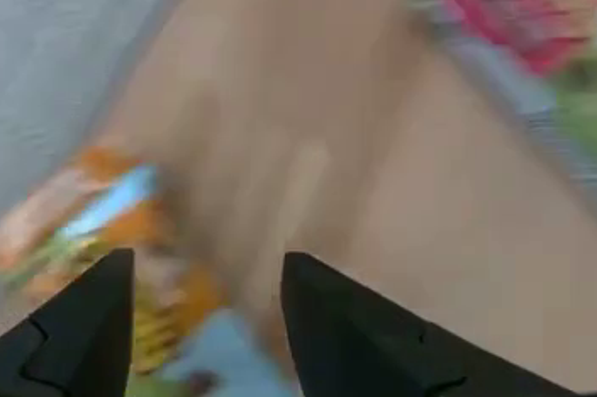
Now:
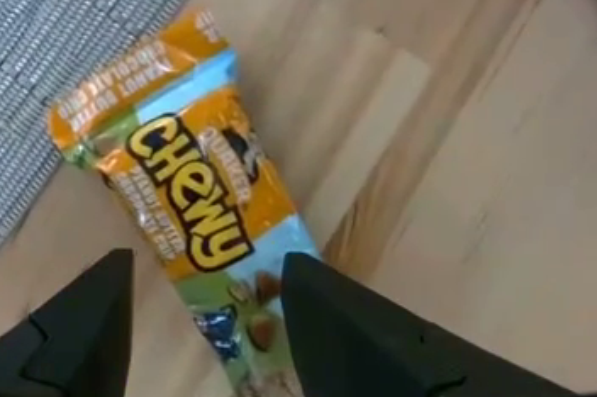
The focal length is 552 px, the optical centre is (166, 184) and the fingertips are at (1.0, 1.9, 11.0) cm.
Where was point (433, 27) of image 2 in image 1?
[328, 118]
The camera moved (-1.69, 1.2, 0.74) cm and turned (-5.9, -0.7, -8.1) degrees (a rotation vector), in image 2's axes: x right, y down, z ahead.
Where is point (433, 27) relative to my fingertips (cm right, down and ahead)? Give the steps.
Match in image 1: (328, 118)
Lens distortion: small
Without the rotation = (328, 118) rotated by (5.9, 0.7, 8.1) degrees = (350, 84)
Shift in x = 350 - 433 = -83 px
Pixels from centre = 350 - 166 = 184 px
Depth = (focal length × move right - pixels from centre × move ahead) / shift = (552 × (-1.69) - 184 × 0.74) / (-83) = (-932.88 - 136.16) / (-83) = -1069.04 / (-83) = 12.9 cm
Right of the camera = (x - centre x) × depth / focal length = (433 - 166) × 12.9 / 552 = 6.2 cm
Down from the camera = (y - centre y) × depth / focal length = (27 - 184) × 12.9 / 552 = -3.7 cm
From the fingertips = (right, down, depth) - fingertips = (6.2, -3.7, 12.9) - (1.0, 1.9, 11.0) = (5.2, -5.6, 1.9) cm
Is that point where the fingertips would close? no
